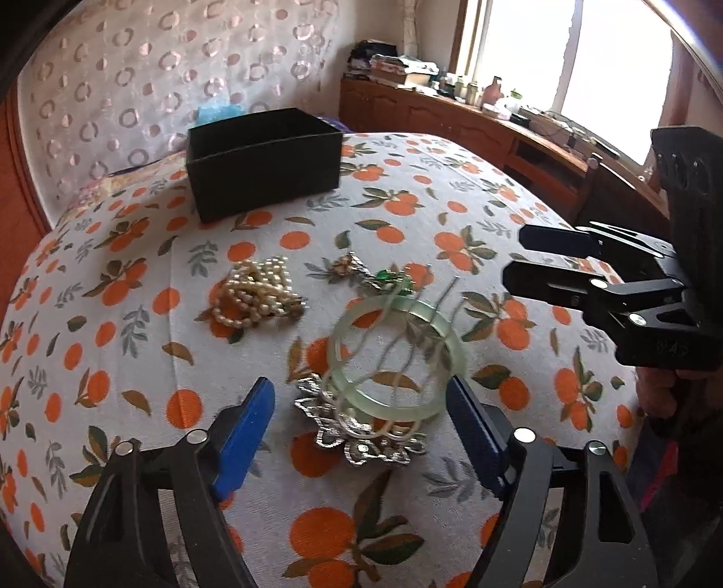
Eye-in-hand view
Looking at the surface at x=237, y=517 and the surface at x=326, y=181, the camera sits closer to the surface at x=237, y=517.
Of the surface at x=298, y=413 and the surface at x=338, y=77, the camera is farther from the surface at x=338, y=77.
In the real scene, the surface at x=183, y=290 and the surface at x=555, y=392 are separated by 24.2 cm, point to point.
Measured from the camera, the closer of the surface at x=475, y=494 and the surface at x=183, y=290 is the surface at x=475, y=494.
The camera's distance to the surface at x=555, y=392 comes out to 13.6 cm.
